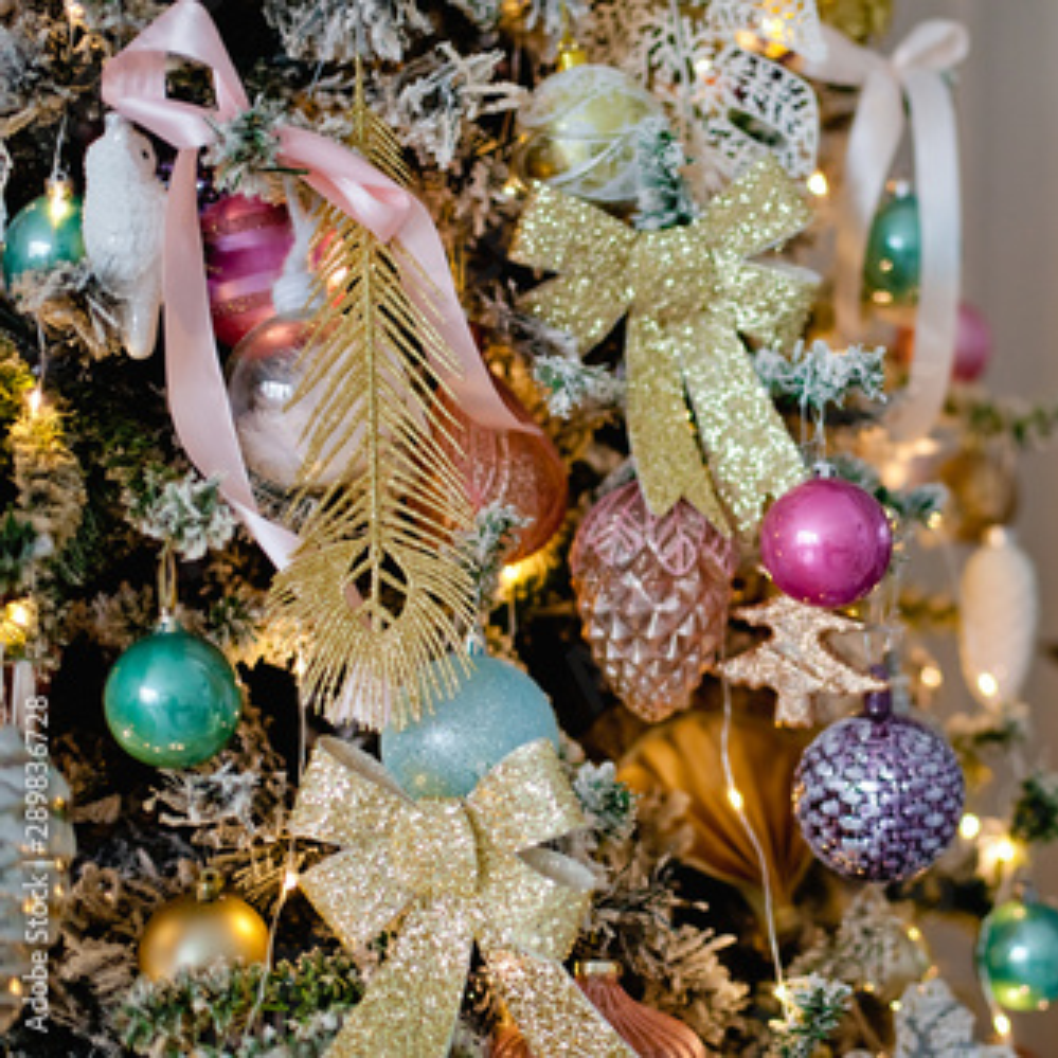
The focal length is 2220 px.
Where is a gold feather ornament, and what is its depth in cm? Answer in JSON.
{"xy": [392, 484], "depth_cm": 87.0}
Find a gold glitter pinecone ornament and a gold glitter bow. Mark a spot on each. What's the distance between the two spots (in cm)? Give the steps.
Gold glitter pinecone ornament: at (652, 598), depth ~ 90.3 cm
Gold glitter bow: at (684, 335), depth ~ 92.4 cm
Offset in the image plane ~ 11.0 cm
Depth offset = 92.4 - 90.3 = 2.1 cm
Distance = sqrt(offset in the image plane**2 + depth offset**2) = sqrt(11.0**2 + 2.1**2) = 11.2 cm
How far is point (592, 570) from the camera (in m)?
0.91
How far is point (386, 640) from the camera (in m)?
0.85
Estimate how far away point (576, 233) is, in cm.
89.8
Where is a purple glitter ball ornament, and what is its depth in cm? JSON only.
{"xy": [878, 795], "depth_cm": 88.4}
